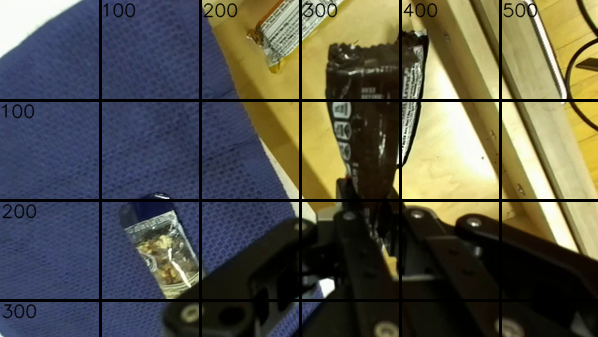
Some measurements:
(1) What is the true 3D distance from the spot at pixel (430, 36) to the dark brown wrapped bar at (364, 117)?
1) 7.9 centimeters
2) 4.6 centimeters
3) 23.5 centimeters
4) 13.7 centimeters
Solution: 3
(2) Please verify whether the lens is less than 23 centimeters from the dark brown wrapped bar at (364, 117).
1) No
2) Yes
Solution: 2
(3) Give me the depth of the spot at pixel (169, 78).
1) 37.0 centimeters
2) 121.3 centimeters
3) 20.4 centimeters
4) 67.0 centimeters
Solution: 3
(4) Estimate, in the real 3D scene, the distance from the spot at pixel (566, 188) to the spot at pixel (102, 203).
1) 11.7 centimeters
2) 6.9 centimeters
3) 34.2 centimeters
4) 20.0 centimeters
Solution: 3
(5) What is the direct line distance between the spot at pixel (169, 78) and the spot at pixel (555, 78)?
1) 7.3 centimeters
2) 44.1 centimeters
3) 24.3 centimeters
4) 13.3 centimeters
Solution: 3
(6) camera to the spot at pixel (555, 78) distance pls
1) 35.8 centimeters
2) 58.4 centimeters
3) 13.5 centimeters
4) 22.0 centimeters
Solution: 4
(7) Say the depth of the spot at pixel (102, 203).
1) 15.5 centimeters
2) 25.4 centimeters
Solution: 2
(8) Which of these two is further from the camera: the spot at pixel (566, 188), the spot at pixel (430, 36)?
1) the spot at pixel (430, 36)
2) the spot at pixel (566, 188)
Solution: 1
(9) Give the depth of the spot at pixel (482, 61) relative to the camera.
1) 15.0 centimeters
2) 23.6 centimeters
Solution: 2
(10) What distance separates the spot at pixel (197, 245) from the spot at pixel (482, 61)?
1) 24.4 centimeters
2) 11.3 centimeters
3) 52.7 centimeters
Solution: 1
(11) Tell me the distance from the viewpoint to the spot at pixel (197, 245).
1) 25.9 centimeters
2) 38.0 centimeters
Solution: 1
